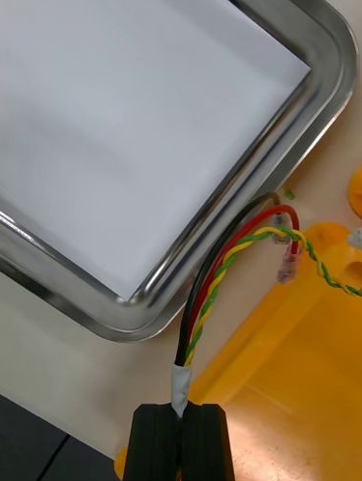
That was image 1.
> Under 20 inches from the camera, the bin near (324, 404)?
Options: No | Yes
Yes
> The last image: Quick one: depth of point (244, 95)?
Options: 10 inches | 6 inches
10 inches
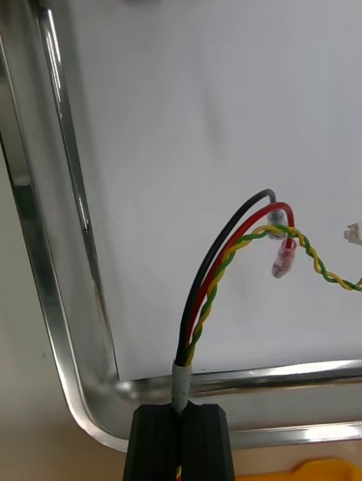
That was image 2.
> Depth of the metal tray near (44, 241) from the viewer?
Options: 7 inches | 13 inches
7 inches
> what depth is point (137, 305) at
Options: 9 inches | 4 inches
9 inches
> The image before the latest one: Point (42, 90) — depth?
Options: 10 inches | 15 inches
10 inches
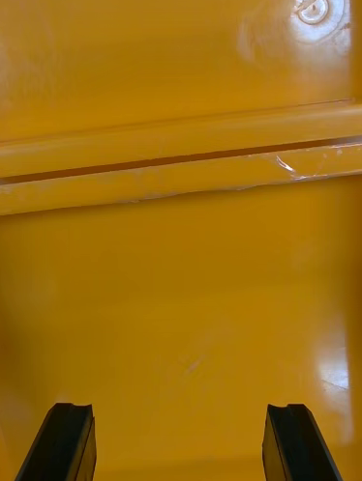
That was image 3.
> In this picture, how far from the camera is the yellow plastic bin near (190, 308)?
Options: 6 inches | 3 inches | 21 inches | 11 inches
11 inches
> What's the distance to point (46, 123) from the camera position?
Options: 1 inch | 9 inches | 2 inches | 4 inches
9 inches
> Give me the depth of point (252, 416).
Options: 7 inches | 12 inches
12 inches
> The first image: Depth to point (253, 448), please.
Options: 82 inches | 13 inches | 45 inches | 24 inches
13 inches
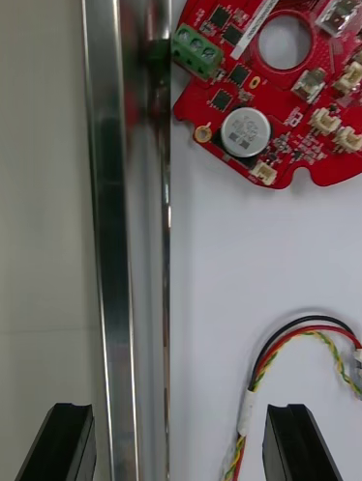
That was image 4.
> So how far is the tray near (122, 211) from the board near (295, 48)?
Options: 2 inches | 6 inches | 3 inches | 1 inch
3 inches
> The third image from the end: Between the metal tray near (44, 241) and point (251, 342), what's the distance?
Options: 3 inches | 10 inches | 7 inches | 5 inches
5 inches
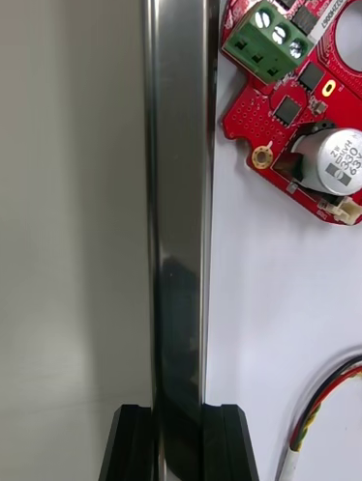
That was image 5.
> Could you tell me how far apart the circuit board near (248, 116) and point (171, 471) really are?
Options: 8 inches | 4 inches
4 inches
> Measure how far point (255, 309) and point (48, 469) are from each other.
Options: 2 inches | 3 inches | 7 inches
3 inches
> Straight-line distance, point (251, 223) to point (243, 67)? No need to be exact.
2 inches.
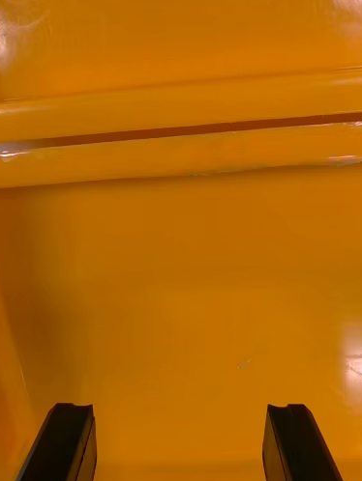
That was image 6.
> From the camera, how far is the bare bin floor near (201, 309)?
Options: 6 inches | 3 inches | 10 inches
10 inches
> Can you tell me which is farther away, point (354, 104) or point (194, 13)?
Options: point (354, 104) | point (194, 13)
point (194, 13)
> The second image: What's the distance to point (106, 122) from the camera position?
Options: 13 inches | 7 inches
7 inches
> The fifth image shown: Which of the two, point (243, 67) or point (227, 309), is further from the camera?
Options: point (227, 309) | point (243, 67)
point (227, 309)
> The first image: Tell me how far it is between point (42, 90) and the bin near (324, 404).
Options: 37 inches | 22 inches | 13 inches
13 inches
